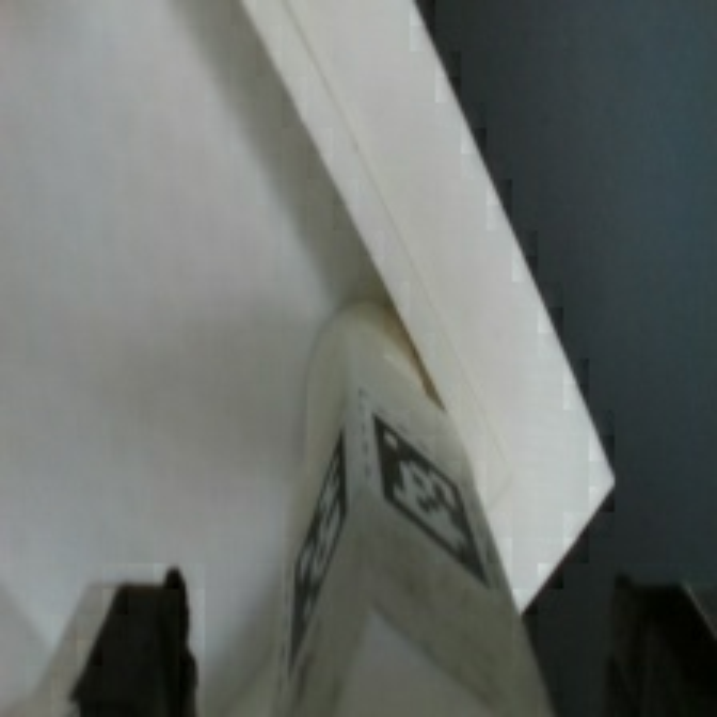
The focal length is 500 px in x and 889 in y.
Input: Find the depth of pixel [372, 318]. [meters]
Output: About 0.139 m
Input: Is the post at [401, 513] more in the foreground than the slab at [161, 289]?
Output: Yes
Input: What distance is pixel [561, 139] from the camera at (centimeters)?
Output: About 14.5 cm
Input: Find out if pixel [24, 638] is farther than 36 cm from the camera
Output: No
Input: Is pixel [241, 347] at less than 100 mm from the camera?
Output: No
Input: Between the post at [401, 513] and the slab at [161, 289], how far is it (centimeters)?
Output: About 9.1 cm
